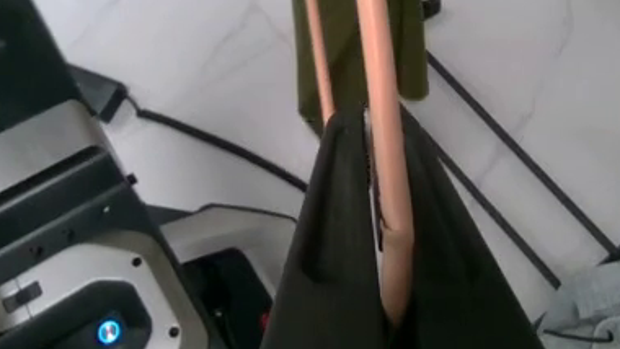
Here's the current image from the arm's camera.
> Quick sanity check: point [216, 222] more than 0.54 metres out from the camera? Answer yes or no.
Yes
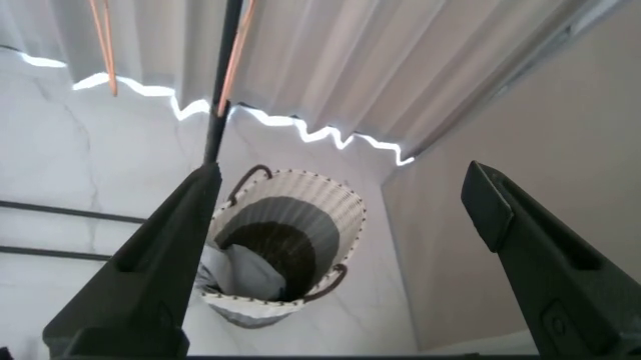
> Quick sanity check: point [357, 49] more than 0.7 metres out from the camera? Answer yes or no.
Yes
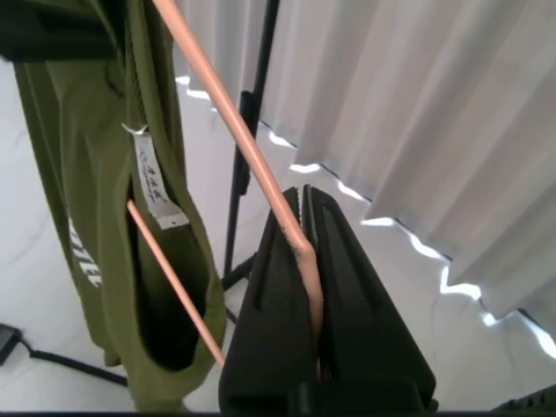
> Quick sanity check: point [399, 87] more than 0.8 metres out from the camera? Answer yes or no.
Yes
